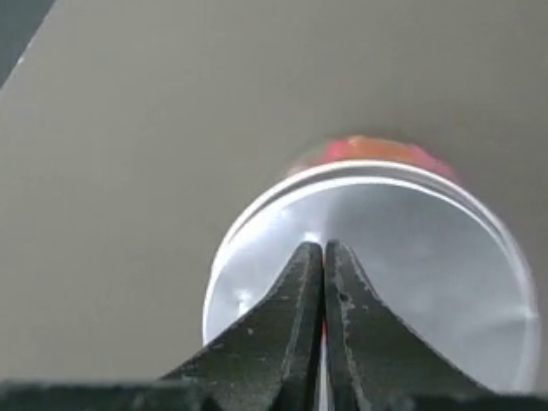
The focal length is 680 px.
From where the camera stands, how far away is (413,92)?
21.6 cm

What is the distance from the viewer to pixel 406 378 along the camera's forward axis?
78 millimetres

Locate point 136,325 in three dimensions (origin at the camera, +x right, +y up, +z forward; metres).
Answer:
(-0.048, -0.042, 0.248)

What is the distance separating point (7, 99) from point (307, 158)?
10.2cm

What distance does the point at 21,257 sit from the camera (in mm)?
247

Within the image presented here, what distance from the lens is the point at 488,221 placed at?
16.0cm

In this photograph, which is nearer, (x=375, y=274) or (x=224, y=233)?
(x=375, y=274)

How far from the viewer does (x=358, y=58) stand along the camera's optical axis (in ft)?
0.708

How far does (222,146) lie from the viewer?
0.228m

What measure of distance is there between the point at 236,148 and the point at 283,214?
7.0cm

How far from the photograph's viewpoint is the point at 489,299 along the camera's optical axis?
16.1cm

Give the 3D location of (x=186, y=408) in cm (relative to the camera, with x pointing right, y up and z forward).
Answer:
(-0.4, -1.0, 3.5)

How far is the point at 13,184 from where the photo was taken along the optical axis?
0.789 feet

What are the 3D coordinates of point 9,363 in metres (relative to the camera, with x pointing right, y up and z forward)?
(-0.095, -0.056, 0.258)

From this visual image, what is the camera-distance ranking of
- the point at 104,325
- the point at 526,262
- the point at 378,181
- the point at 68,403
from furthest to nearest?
1. the point at 104,325
2. the point at 526,262
3. the point at 378,181
4. the point at 68,403

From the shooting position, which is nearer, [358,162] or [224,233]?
[358,162]

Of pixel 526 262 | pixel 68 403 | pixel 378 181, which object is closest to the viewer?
pixel 68 403

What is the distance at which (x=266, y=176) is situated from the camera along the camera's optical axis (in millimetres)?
229

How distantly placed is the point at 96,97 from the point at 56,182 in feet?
0.108

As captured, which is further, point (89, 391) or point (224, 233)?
point (224, 233)

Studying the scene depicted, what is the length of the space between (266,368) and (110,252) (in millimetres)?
169

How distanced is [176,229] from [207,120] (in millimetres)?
40
